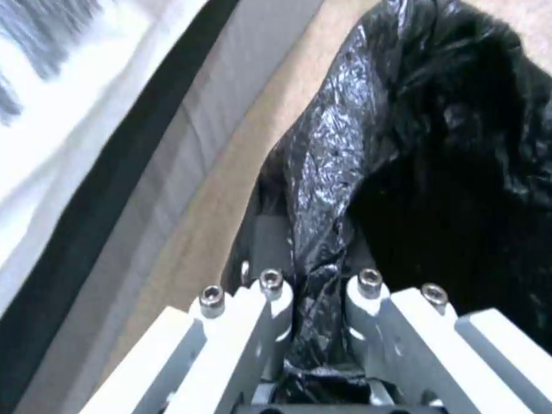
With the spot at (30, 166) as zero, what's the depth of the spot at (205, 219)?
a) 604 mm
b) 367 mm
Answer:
b)
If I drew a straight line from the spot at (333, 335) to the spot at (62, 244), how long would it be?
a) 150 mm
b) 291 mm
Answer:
b)
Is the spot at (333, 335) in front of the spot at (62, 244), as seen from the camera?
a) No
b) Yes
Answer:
b)
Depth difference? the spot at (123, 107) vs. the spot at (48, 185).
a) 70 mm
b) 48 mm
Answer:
a)
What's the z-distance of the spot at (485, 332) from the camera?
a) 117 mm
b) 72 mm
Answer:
b)
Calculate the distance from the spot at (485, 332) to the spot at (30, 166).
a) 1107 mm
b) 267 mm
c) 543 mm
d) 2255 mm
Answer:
b)
